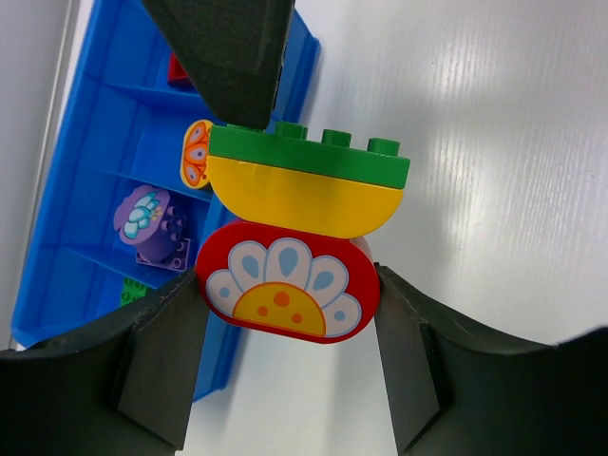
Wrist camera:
How far back from the lens is the spot at (9, 256)?
Approximately 20.0 inches.
The spot at (9, 256) is how far from the spot at (401, 398)?
Approximately 23.4 inches.
Which is further off, the spot at (401, 398) or the spot at (57, 44)?
The spot at (57, 44).
